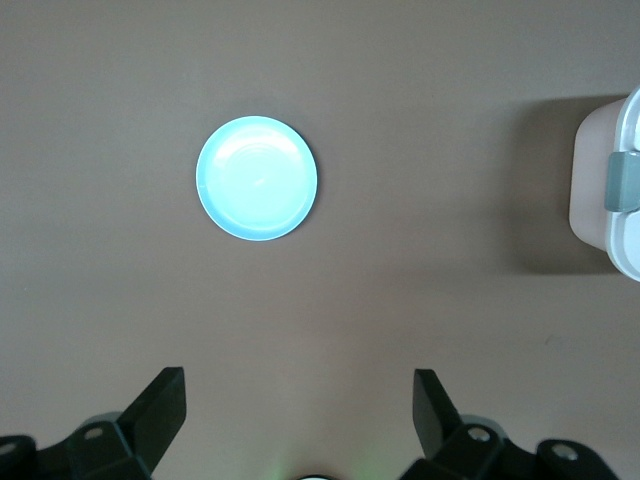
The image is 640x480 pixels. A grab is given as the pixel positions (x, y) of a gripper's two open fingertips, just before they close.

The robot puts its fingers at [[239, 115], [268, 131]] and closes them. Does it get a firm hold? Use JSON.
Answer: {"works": false, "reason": "finger_hits_object"}

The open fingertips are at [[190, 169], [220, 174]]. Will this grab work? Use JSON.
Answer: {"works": true}

